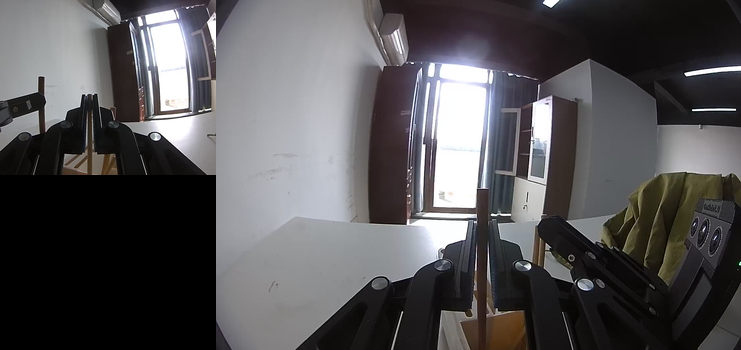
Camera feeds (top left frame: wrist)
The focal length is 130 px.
Find the depth of the brown chopstick at [41, 86]. Tell me briefly.

Somewhere near 0.14 metres.

How far does the spot at [118, 54] lie from the point of view of this shot? Tell me briefly.

Somewhere near 2.22 metres.

What's the depth to the spot at [186, 14]? Tell me briefly.

Depth: 2.39 metres.

Need the farther of the spot at [196, 72] and the spot at [183, 128] from the camera. Tell me briefly.

The spot at [196, 72] is further away.

Estimate depth: the spot at [130, 97]. Tell me briefly.

Estimated at 2.24 metres.

Taking depth into account, what's the distance between the brown chopstick at [41, 86] and the spot at [183, 128]? Tell me briefly.

Estimated: 0.63 metres.

So how far away from us is the spot at [180, 48] in this picture? Tell me briefly.

Roughly 2.74 metres from the viewpoint.

